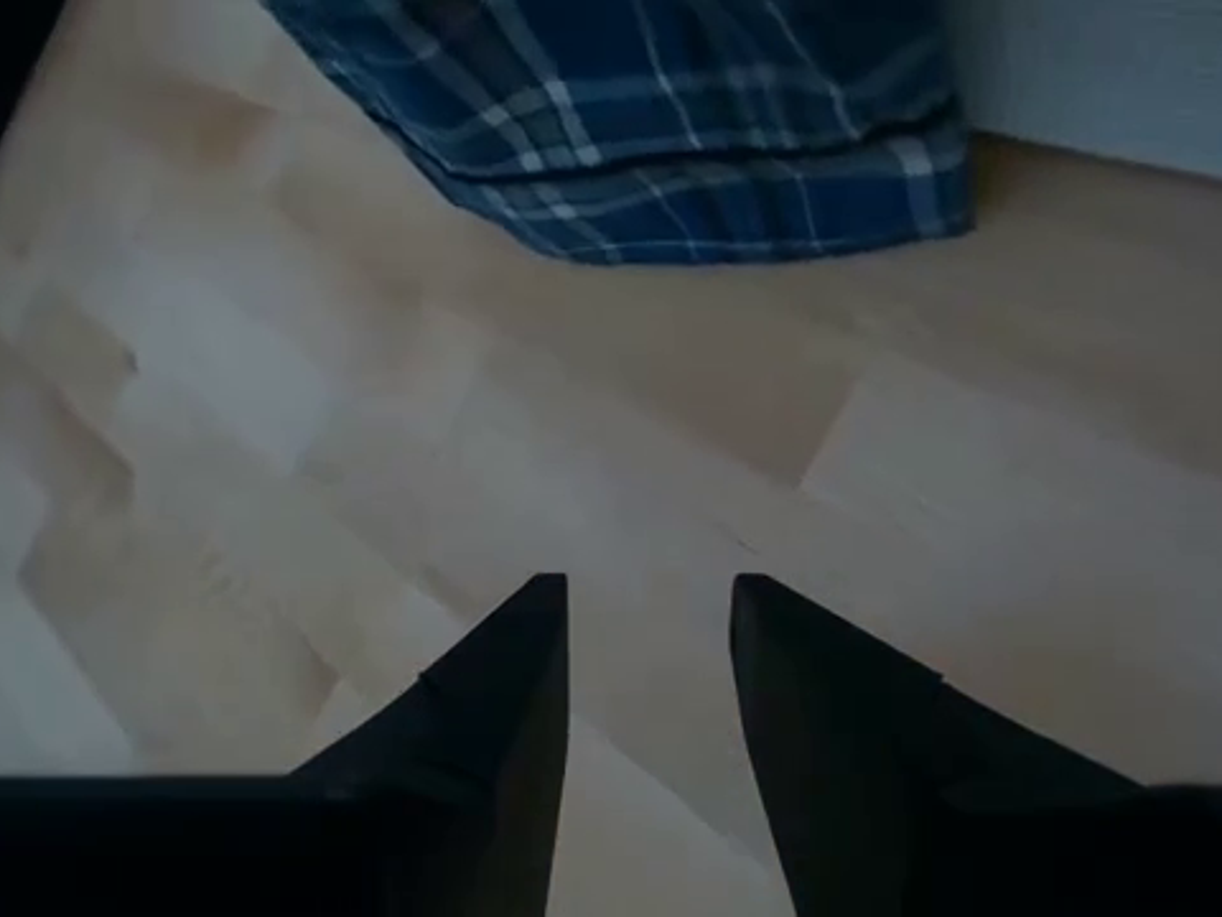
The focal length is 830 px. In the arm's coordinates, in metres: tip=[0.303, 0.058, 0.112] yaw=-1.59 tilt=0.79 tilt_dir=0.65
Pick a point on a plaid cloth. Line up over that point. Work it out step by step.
Plaid cloth: at (663, 131)
Going straight down, the gripper lands at: (864, 629)
Offset right in the picture ≈ -0.022 m
Offset up in the picture ≈ 0.114 m
Picture right, in the arm's axes = (cos(yaw), sin(yaw)) = (cos(-1.59), sin(-1.59)) = (-0.019, -1.000)
Picture up, in the arm's axes = (-sin(yaw), cos(yaw)) = (1.000, -0.019)
Move = offset right × picture right + offset up × picture up = -0.022 × (-0.019, -1.000) + 0.114 × (1.000, -0.019) = (0.114, 0.020) m
Goal = tip + move = (0.303, 0.058) + (0.114, 0.020) = (0.417, 0.078) m
Distance to move = √(0.114² + 0.020²) = 0.116 m
Lined up before moving (within 0.02 m)? 0.116 ≥ 0.02, so no
